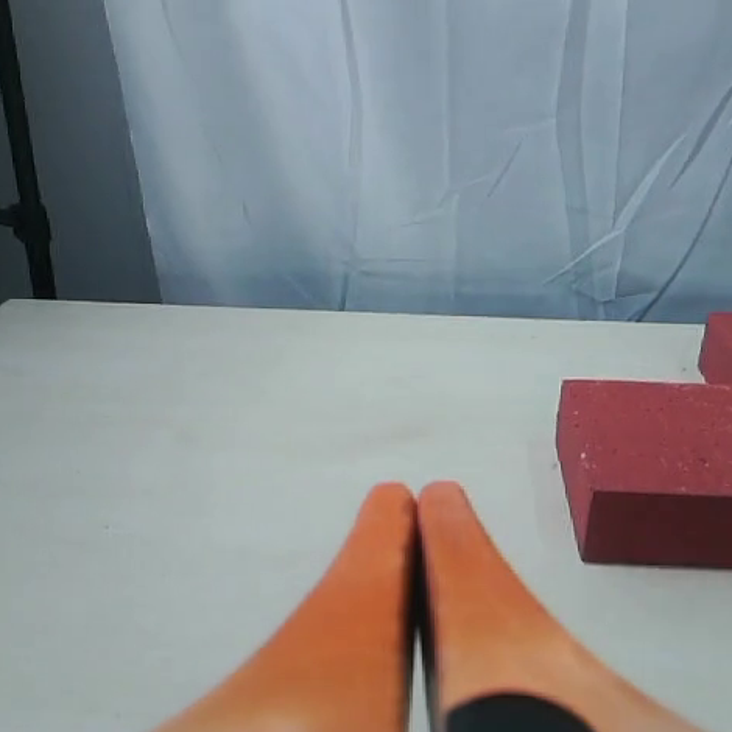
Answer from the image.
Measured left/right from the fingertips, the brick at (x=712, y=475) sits 15.7 centimeters to the right.
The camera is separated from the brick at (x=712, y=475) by 40.1 centimeters.
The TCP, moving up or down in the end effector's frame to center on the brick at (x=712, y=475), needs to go 13.6 centimeters down.
